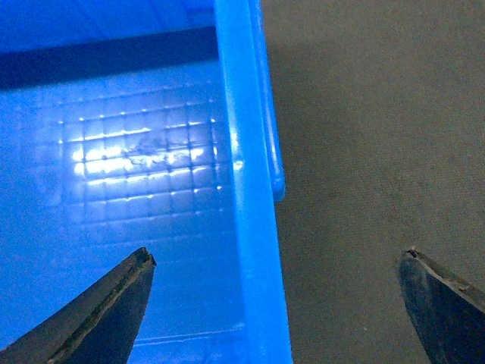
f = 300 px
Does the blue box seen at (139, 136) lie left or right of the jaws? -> Left.
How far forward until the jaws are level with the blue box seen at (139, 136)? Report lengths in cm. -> 20.3 cm.
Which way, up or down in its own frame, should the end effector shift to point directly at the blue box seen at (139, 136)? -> Down.
